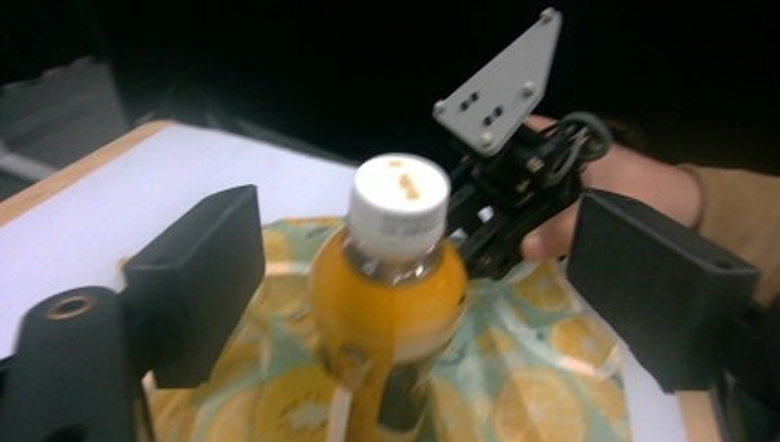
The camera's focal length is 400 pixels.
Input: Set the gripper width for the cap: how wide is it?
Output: My estimate is 29 millimeters.
